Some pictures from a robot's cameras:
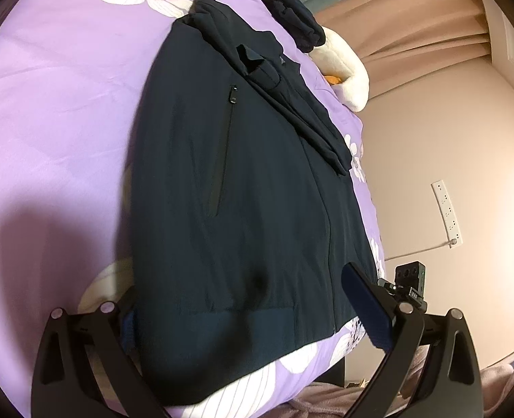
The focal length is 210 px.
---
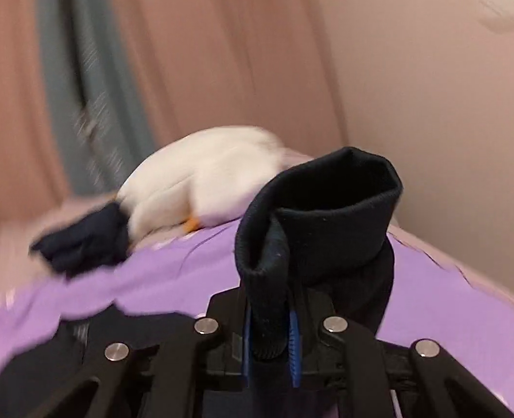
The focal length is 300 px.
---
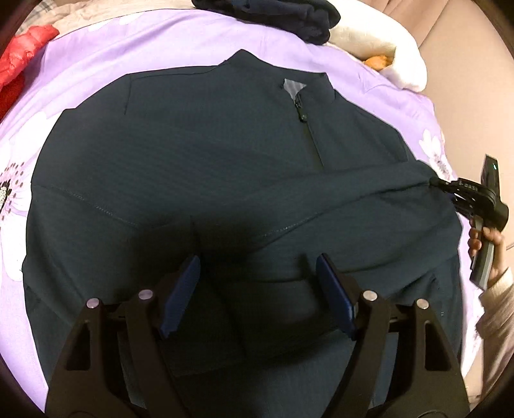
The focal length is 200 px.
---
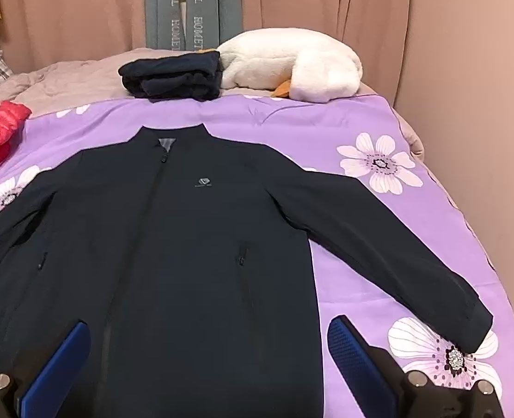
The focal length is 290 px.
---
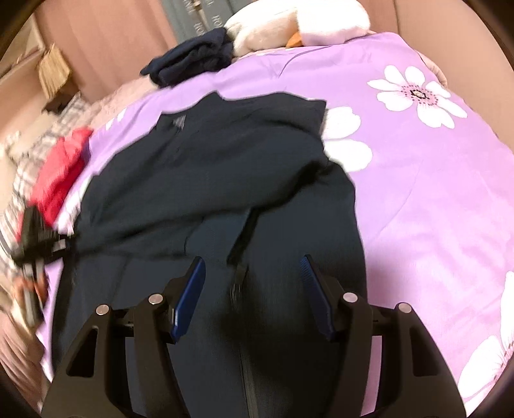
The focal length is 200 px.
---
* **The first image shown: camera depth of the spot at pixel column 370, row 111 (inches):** 57.0
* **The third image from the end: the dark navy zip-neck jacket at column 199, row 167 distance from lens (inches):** 5.7
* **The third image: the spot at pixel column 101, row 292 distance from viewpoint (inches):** 3.3
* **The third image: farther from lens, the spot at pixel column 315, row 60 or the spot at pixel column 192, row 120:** spot at pixel column 315, row 60
